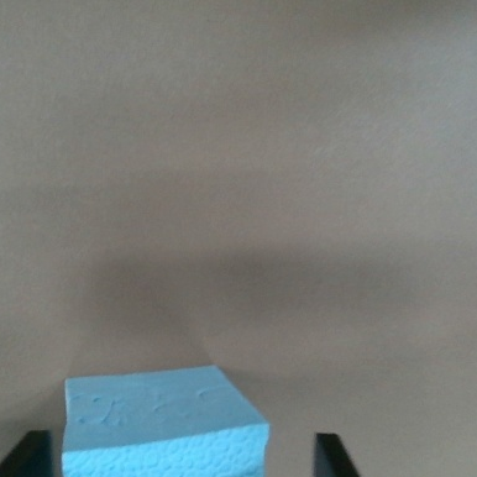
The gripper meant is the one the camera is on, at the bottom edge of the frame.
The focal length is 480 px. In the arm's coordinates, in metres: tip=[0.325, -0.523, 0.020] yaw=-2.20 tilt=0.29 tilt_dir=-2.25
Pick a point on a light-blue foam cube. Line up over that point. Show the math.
Light-blue foam cube: pixel (167, 476)
Where the gripper would land: (182, 463)
Offset right in the picture ~ -0.012 m
Offset up in the picture ~ 0.013 m, ignoring height (the point only appears below the landing spot because of the viewpoint)
Picture right, in the arm's axes = (cos(yaw), sin(yaw)) = (cos(-2.20), sin(-2.20)) = (-0.589, -0.808)
Picture up, in the arm's axes = (-sin(yaw), cos(yaw)) = (0.808, -0.589)
Move = offset right * picture right + offset up * picture up = -0.012 * (-0.589, -0.808) + 0.013 * (0.808, -0.589) = (0.018, 0.002) m
Target = tip + move = (0.325, -0.523) + (0.018, 0.002) = (0.343, -0.521) m
Distance to move = sqrt(0.018**2 + 0.002**2) = 0.018 m
Lined up before the move (within 0.02 m)? 0.018 < 0.02, so yes
